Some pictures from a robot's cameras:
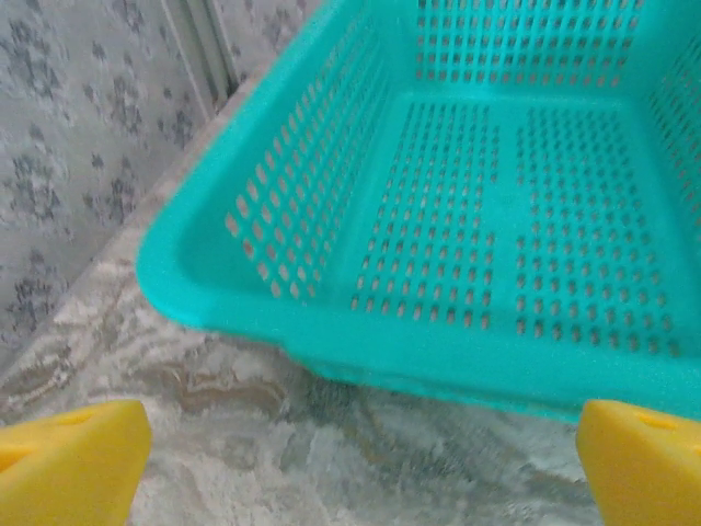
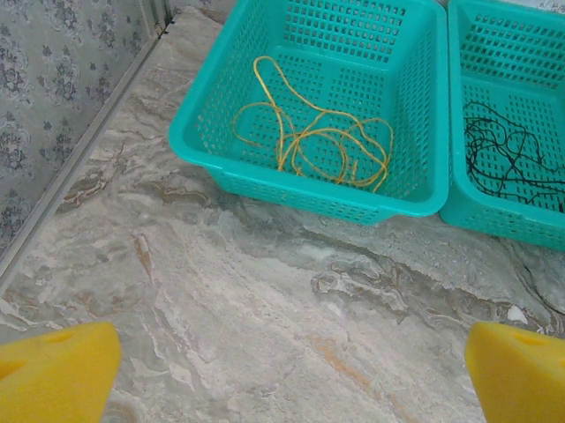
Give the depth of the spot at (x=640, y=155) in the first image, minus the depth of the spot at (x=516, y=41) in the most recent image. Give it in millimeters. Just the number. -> -180
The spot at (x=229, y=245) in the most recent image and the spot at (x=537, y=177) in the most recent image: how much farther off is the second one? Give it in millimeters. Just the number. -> 80
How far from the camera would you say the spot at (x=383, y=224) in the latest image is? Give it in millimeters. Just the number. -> 412
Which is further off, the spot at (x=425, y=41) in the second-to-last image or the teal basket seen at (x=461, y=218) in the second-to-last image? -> spot at (x=425, y=41) in the second-to-last image
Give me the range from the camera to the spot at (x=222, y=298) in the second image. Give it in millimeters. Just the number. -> 354
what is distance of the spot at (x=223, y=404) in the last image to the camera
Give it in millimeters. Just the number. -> 308
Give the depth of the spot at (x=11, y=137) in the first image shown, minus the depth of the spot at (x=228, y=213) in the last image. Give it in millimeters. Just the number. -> -118
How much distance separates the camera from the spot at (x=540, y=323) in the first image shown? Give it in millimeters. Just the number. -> 225
